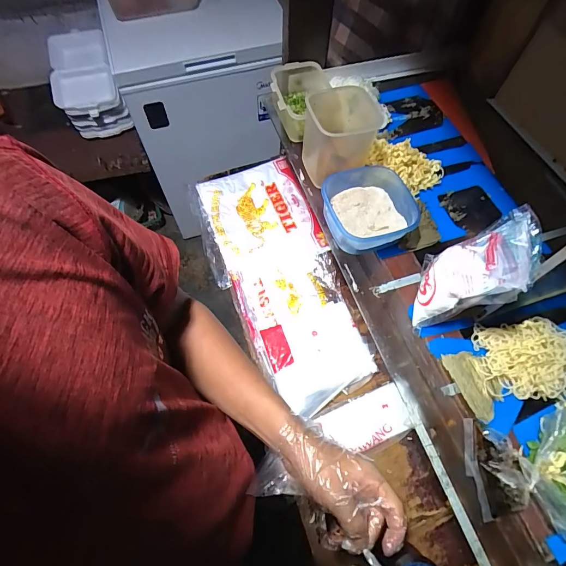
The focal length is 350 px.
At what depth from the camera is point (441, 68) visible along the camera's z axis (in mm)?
711

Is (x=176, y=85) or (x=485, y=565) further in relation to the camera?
(x=176, y=85)

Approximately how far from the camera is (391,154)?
562 millimetres

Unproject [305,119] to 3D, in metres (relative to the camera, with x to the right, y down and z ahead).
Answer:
(0.036, -0.267, 0.575)

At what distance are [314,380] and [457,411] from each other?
8.07 inches

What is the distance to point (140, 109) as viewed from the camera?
3.655 feet

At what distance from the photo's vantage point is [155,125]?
1.12 metres

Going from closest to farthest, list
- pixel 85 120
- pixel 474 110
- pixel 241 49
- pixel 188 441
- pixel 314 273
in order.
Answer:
pixel 188 441 → pixel 314 273 → pixel 474 110 → pixel 241 49 → pixel 85 120

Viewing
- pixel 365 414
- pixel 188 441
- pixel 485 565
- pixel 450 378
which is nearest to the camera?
pixel 188 441

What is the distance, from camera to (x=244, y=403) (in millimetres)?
393

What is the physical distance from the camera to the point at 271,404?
0.39 m

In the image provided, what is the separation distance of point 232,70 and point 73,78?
0.51m

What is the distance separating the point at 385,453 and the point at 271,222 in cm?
44.5

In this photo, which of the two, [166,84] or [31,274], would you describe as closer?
[31,274]

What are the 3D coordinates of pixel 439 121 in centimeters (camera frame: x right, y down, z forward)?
(29.0, -29.9, 65.1)

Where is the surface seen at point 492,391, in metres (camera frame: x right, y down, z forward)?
(0.255, 0.133, 0.430)

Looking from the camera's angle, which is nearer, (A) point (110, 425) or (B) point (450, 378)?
(A) point (110, 425)

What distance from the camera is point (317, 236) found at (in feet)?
2.21

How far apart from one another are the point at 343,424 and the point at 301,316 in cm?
18.5

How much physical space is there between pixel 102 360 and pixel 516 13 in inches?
31.95

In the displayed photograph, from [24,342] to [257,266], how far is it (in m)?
0.46

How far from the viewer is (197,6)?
3.733ft

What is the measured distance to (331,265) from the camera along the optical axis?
646mm
